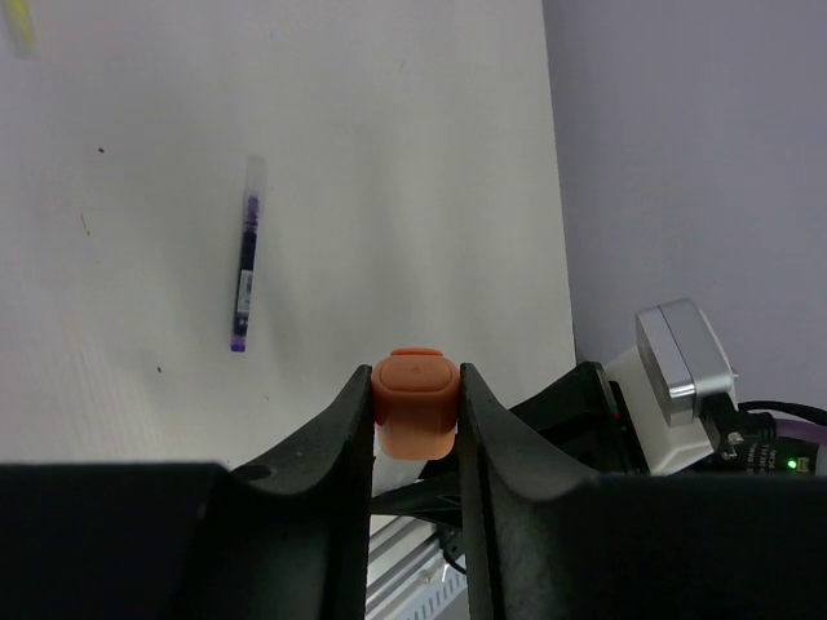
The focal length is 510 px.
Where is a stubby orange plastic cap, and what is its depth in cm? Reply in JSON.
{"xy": [415, 381], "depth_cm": 13.1}
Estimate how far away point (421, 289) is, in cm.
50.3
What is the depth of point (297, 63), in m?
0.394
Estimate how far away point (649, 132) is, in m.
0.673
